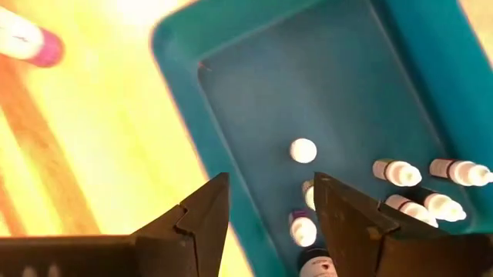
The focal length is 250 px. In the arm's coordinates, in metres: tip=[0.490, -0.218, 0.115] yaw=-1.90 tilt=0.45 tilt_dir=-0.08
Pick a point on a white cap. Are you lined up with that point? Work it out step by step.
White cap: at (303, 148)
Spot straight below the gripper: (276, 169)
Offset right in the picture ≈ 0.019 m
Offset up in the picture ≈ 0.017 m
Picture right, in the arm's axes = (cos(yaw), sin(yaw)) = (cos(-1.90), sin(-1.90)) = (-0.323, -0.946)
Picture up, in the arm's axes = (-sin(yaw), cos(yaw)) = (0.946, -0.323)
Move = offset right * picture right + offset up * picture up = 0.019 * (-0.323, -0.946) + 0.017 * (0.946, -0.323) = (0.010, -0.023) m
Goal = tip + move = (0.490, -0.218) + (0.010, -0.023) = (0.500, -0.241) m
Distance to move = sqrt(0.010^2 + (-0.023)^2) = 0.025 m
Lined up (within 0.02 m)? 0.025 >= 0.02, so no
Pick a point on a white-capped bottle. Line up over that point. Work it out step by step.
White-capped bottle: at (467, 173)
Spot straight below the gripper: (276, 169)
Offset right in the picture ≈ 0.131 m
Offset up in the picture ≈ 0.000 m
Picture right, in the arm's axes = (cos(yaw), sin(yaw)) = (cos(-1.90), sin(-1.90)) = (-0.323, -0.946)
Picture up, in the arm's axes = (-sin(yaw), cos(yaw)) = (0.946, -0.323)
Move = offset right * picture right + offset up * picture up = 0.131 * (-0.323, -0.946) + 0.000 * (0.946, -0.323) = (-0.042, -0.124) m
Goal = tip + move = (0.490, -0.218) + (-0.042, -0.124) = (0.448, -0.342) m
Distance to move = sqrt((-0.042)^2 + (-0.124)^2) = 0.131 m
Lined up already (within 0.02 m)? 0.131 >= 0.02, so no
